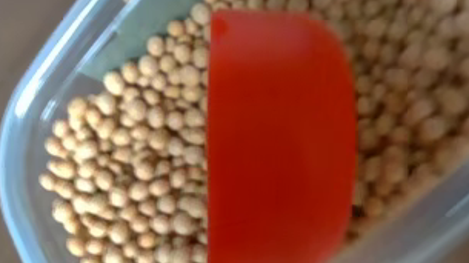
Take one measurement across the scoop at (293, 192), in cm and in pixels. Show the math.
True span ~ 2.8 cm
Opposite edges: (207, 192), (350, 193)
Apparent span = sqrt((350 - 207)**2 + (193 - 192)**2) = 143 px
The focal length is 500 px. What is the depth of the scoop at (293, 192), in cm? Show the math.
Depth = focal length * true span / apparent span = 500 * 2.8 / 143 = 9.8 cm
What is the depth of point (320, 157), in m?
0.092
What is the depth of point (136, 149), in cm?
16.9
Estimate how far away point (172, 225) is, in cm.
15.9
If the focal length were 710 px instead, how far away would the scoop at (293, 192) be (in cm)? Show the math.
Depth = focal length * true span / apparent span = 710 * 2.8 / 143 = 13.9 cm
